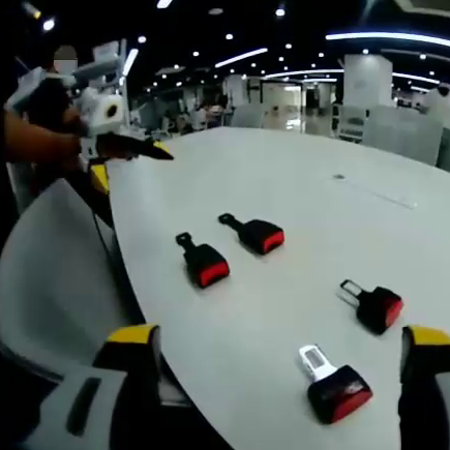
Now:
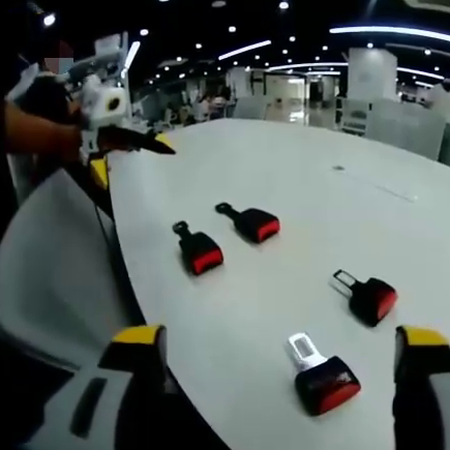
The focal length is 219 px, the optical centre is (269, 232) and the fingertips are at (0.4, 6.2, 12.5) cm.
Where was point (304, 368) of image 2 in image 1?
[316, 379]
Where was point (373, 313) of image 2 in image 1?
[381, 322]
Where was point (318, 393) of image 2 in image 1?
[331, 402]
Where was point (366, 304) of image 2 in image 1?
[373, 313]
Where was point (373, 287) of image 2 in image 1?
[380, 295]
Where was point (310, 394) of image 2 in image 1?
[323, 404]
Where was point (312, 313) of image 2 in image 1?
[320, 324]
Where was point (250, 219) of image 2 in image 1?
[255, 231]
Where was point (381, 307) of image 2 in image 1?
[388, 315]
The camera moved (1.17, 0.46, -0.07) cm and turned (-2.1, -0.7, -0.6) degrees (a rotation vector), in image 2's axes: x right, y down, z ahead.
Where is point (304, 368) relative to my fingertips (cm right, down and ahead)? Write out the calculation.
Same point in image 1: (316, 379)
Lens distortion: too large to triangulate
Depth ~ 18.5 cm
Right of the camera ~ 3.5 cm
Down from the camera ~ 13.5 cm
Offset = (right, down, depth) - fingertips = (3.5, 13.5, 18.5) - (0.4, 6.2, 12.5) = (3.1, 7.3, 6.0) cm
If I closed now, would that point be between the fingertips? no
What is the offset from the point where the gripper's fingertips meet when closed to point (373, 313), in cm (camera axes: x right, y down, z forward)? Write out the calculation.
Same point in image 1: (381, 322)
Lens distortion: too large to triangulate
Depth ~ 21.0 cm
Right of the camera ~ 11.6 cm
Down from the camera ~ 9.0 cm
Offset = (right, down, depth) - fingertips = (11.6, 9.0, 21.0) - (0.4, 6.2, 12.5) = (11.2, 2.8, 8.5) cm
If I closed now, would that point be between the fingertips? no
